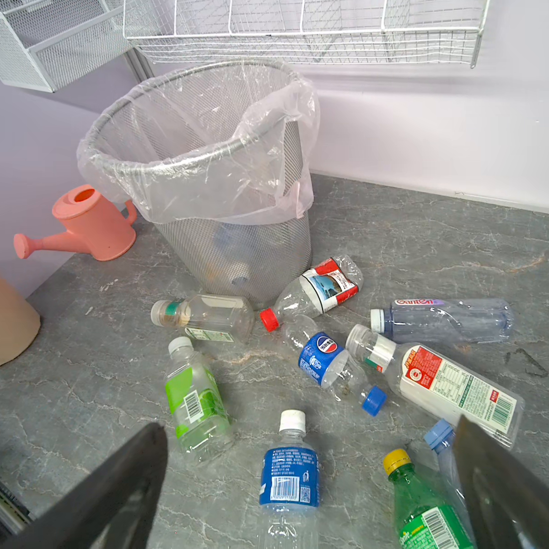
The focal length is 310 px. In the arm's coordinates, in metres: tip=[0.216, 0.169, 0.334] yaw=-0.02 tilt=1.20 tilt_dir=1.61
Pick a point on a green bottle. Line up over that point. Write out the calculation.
Green bottle: pixel (428, 527)
Spot straight below the gripper: (354, 525)
Offset right in the image ≈ 0.069 m
Offset up in the image ≈ -0.007 m
Image right, in the arm's axes = (cos(yaw), sin(yaw)) = (cos(-0.02), sin(-0.02)) = (1.000, -0.020)
Image up, in the arm's axes = (-sin(yaw), cos(yaw)) = (0.020, 1.000)
Move = offset right * image right + offset up * image up = 0.069 * (1.000, -0.020) + (-0.007) * (0.020, 1.000) = (0.069, -0.008) m
Goal = tip + move = (0.216, 0.169) + (0.069, -0.008) = (0.285, 0.161) m
Length of the move = sqrt(0.069^2 + (-0.008)^2) = 0.069 m
Lined up to begin with (within 0.02 m)? 0.069 >= 0.02, so no
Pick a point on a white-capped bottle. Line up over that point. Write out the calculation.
White-capped bottle: pixel (291, 473)
Spot straight below the gripper: (354, 525)
Offset right in the image ≈ -0.058 m
Offset up in the image ≈ 0.036 m
Image right, in the arm's axes = (cos(yaw), sin(yaw)) = (cos(-0.02), sin(-0.02)) = (1.000, -0.020)
Image up, in the arm's axes = (-sin(yaw), cos(yaw)) = (0.020, 1.000)
Move = offset right * image right + offset up * image up = -0.058 * (1.000, -0.020) + 0.036 * (0.020, 1.000) = (-0.057, 0.037) m
Goal = tip + move = (0.216, 0.169) + (-0.057, 0.037) = (0.159, 0.206) m
Length of the move = sqrt((-0.057)^2 + 0.037^2) = 0.068 m
Lined up to begin with (within 0.02 m)? 0.068 >= 0.02, so no
